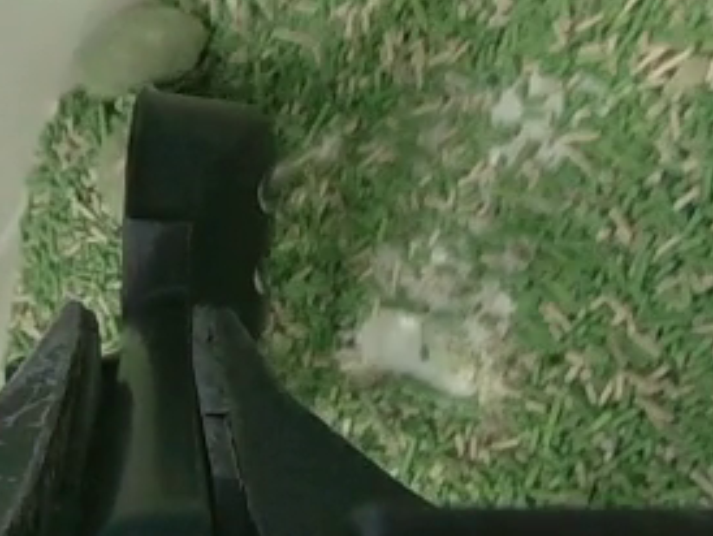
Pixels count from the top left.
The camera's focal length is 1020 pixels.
[request] Give the depth of the point at (x=620, y=365) relative to the camera. Report lengths in m. A rough figure will do.
[reply] 0.22 metres
[request] Say the depth of the point at (x=256, y=113). Report lengths in m. A rough figure will do.
[reply] 0.19 metres
[request] What depth would a depth sensor at the camera report for the point at (x=227, y=378), in m? A rough figure will do.
[reply] 0.11 metres
[request] camera to the point at (x=232, y=464) distance pls
Report lengths in m. A rough figure will do.
[reply] 0.09 metres
[request] Please determine whether the point at (x=113, y=420) is closer to the camera than the point at (x=355, y=402). True or false?
[reply] True
